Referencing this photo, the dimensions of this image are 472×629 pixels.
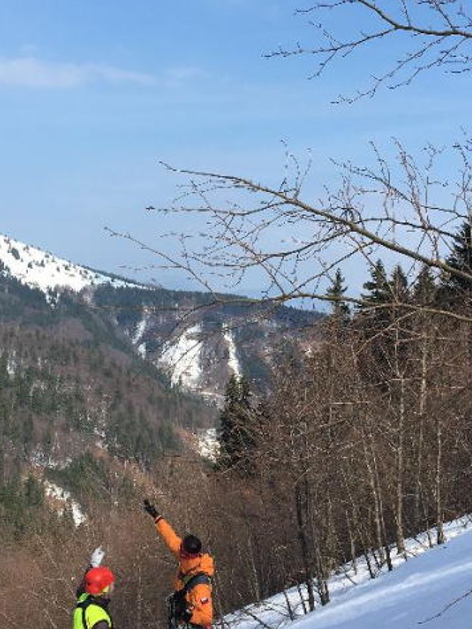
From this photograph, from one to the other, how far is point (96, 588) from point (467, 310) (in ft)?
17.0

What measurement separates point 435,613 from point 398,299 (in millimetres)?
4681

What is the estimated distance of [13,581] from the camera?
30.6 metres

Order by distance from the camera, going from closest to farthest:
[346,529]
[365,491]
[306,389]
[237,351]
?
1. [237,351]
2. [306,389]
3. [365,491]
4. [346,529]

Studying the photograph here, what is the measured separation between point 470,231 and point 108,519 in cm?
2589

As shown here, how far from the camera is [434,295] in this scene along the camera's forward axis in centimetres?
301

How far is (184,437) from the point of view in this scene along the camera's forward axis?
552 inches

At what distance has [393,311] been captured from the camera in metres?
2.94

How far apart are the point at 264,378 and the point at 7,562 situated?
32360 mm

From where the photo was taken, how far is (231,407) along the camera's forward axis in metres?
13.2

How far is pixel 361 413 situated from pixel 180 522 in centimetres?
2107

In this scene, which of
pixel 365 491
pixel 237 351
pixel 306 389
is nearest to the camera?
pixel 237 351

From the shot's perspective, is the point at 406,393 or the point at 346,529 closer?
the point at 406,393

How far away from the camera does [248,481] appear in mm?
18776

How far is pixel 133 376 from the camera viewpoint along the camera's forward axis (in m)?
2.55

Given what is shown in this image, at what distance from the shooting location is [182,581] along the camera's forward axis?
799 centimetres

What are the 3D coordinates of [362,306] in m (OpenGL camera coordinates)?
(0.45, 0.03, -2.79)

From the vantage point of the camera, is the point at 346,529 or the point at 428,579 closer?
the point at 428,579

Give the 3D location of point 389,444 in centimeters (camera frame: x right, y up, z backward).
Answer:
(286, -241, -1495)

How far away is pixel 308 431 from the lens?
291cm

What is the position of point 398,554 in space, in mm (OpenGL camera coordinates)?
(3292, -4842, -16438)

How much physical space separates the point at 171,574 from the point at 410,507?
7729mm

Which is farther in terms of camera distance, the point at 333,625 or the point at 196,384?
the point at 333,625
